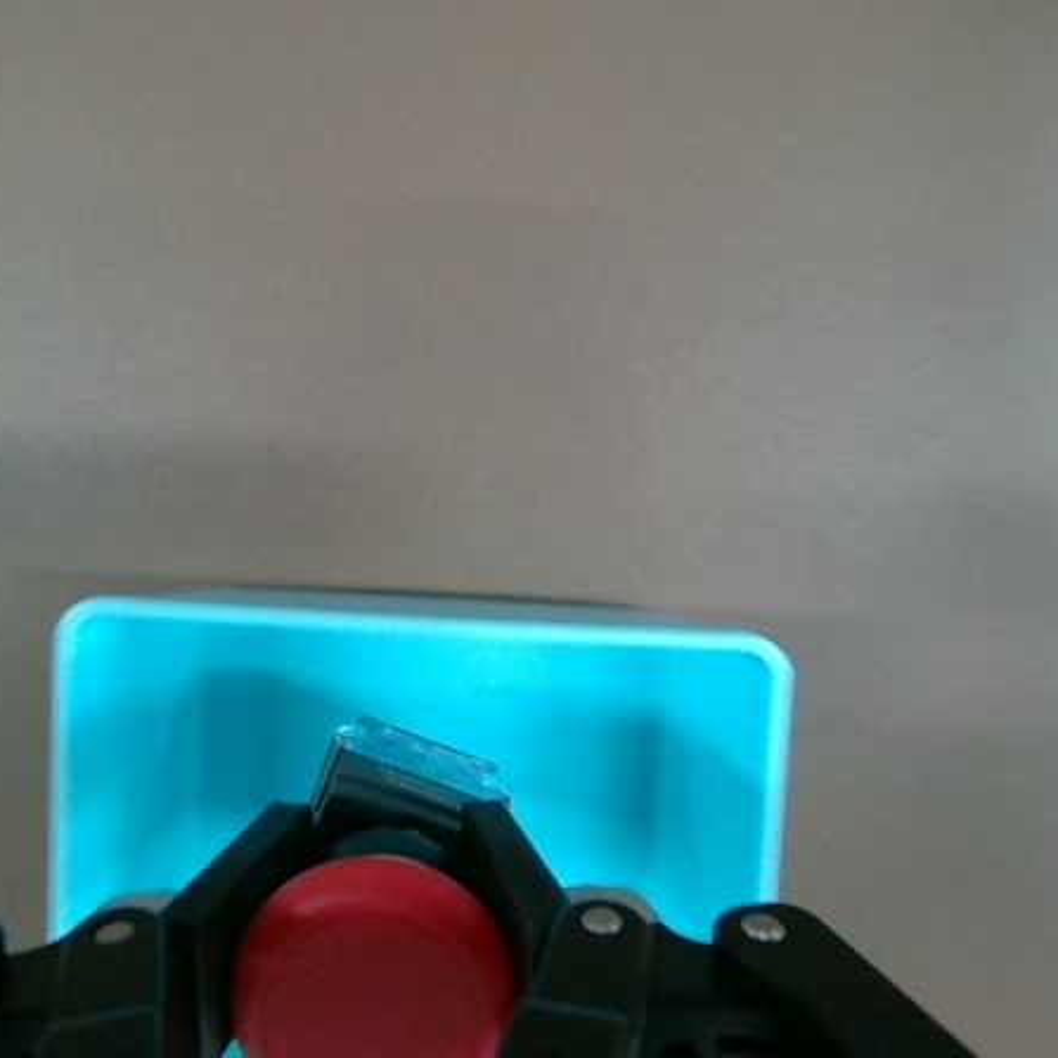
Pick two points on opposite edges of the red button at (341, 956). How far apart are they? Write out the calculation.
Actual size ~ 3.3 cm
Edges: (240, 956), (507, 956)
Apparent size = 507 - 240 = 267 px
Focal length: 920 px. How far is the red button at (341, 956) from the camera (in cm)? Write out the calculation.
Depth = focal length * actual size / apparent size = 920 * 3.3 / 267 = 11.4 cm
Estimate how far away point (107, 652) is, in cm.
19.1
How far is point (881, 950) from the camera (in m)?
0.252
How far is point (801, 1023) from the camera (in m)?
0.089
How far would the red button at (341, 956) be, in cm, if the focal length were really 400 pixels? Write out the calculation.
Depth = focal length * actual size / apparent size = 400 * 3.3 / 267 = 4.9 cm
